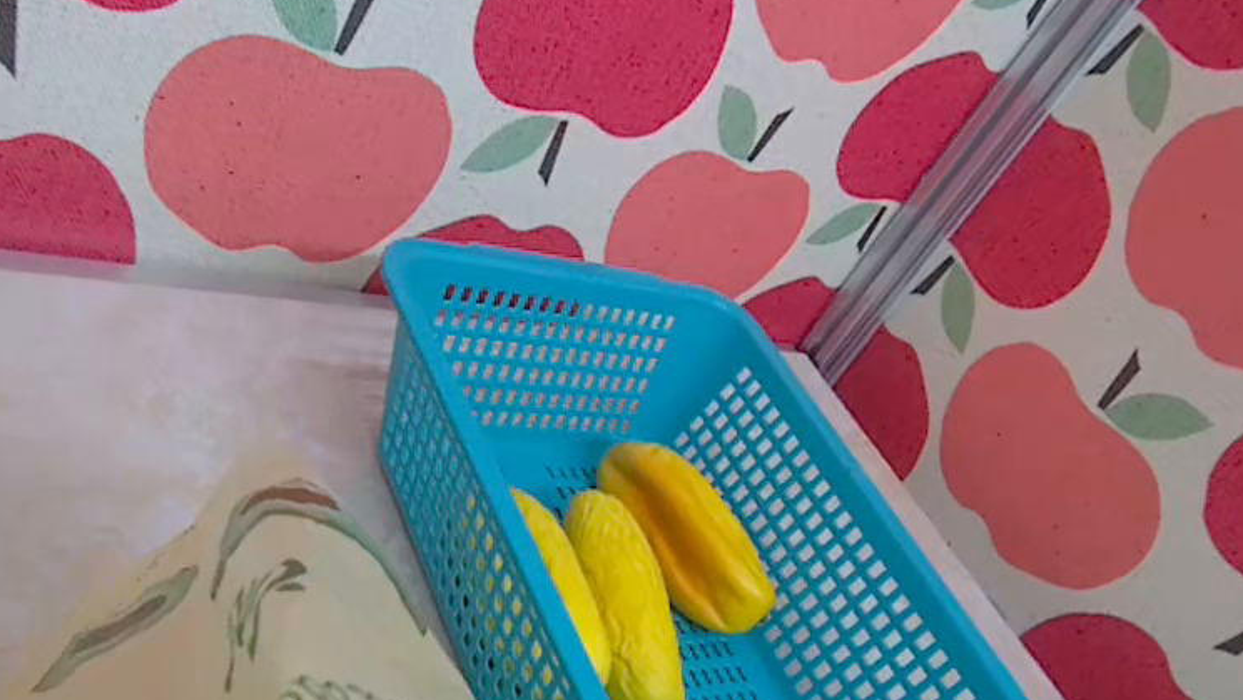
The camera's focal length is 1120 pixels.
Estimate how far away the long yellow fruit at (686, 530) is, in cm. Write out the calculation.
Actual size ≈ 11.6 cm
Edges: (631, 442), (749, 631)
Apparent size = √((749 − 631)² + (631 − 442)²) = 223 px
Distance = focal length × actual size ÷ apparent size = 1120 × 11.6 ÷ 223 = 58.3 cm
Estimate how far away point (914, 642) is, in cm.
56.4
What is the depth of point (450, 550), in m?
0.518
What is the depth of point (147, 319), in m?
0.589
